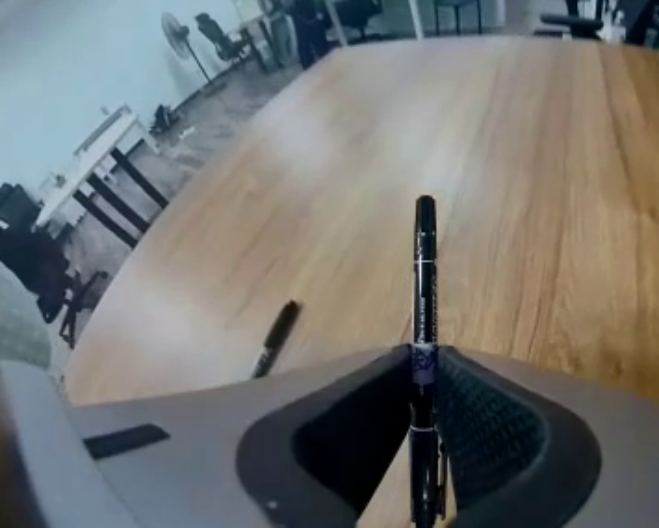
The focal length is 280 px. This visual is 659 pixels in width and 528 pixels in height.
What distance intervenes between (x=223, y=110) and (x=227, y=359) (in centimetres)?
406.7

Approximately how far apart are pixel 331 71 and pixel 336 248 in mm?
545

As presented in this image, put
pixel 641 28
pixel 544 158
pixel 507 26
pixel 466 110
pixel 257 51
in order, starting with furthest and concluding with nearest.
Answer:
pixel 257 51 > pixel 507 26 > pixel 641 28 > pixel 466 110 > pixel 544 158

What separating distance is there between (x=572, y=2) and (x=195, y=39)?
537.1 cm

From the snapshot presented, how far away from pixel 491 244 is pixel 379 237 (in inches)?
4.62

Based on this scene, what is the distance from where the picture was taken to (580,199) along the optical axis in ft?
0.656

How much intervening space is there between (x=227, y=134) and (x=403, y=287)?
3.232 m

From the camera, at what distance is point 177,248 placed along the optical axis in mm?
473

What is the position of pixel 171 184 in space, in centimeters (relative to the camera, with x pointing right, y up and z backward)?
(-165.0, 73.4, -284.0)

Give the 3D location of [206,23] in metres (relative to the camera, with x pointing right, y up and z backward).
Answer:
(-2.265, 3.589, -3.618)

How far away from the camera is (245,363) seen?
0.986 ft

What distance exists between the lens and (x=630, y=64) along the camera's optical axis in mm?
222

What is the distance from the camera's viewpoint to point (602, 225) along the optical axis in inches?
7.03

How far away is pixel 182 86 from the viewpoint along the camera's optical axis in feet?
14.850

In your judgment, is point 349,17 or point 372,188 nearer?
point 372,188

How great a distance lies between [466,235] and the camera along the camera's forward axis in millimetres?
248

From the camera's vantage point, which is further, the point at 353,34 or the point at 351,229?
the point at 353,34

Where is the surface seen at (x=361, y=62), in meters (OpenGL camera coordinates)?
(0.048, 0.486, -0.583)

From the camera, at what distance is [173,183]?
2.831 metres

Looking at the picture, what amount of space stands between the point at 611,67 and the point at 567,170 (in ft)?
1.028

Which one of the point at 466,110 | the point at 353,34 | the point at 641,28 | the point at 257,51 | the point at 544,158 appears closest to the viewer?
the point at 544,158

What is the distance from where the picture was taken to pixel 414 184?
1.017ft

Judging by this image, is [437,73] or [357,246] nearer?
[357,246]
